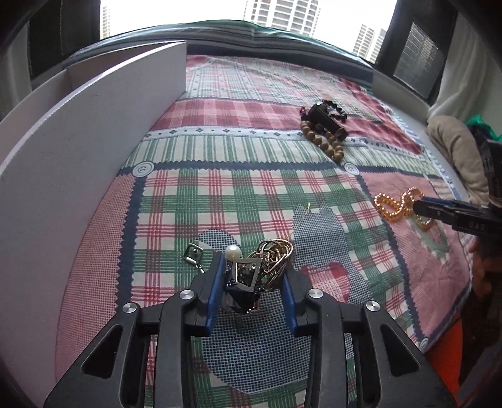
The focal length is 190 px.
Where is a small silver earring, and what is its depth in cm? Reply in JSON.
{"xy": [193, 254], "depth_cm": 13.1}
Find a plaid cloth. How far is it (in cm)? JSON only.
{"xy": [238, 188], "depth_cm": 17.3}
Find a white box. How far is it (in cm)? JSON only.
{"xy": [94, 131], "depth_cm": 11.0}
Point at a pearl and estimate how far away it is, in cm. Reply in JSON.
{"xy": [233, 252], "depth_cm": 12.6}
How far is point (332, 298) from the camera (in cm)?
7.3
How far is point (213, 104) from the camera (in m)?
0.26
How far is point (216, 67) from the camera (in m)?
0.39
